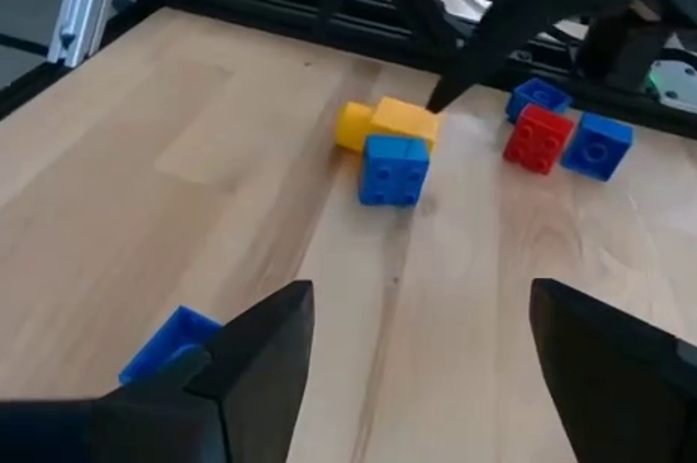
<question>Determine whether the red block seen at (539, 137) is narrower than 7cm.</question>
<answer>Yes.</answer>
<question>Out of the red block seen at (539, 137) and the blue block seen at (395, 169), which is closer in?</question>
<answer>The blue block.</answer>
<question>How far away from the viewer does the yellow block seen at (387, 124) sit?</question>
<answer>26.5cm.</answer>
